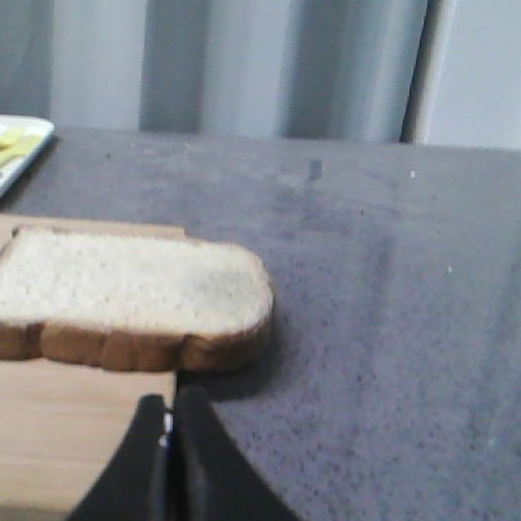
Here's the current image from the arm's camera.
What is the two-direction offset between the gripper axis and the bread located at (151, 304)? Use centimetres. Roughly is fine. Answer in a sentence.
The alignment correction needed for the bread located at (151, 304) in gripper coordinates is 1 cm to the left and 4 cm down.
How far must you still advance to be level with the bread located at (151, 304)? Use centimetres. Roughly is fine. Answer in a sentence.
Measured along the approach axis, the fingertips are short of the bread located at (151, 304) by 16 cm.
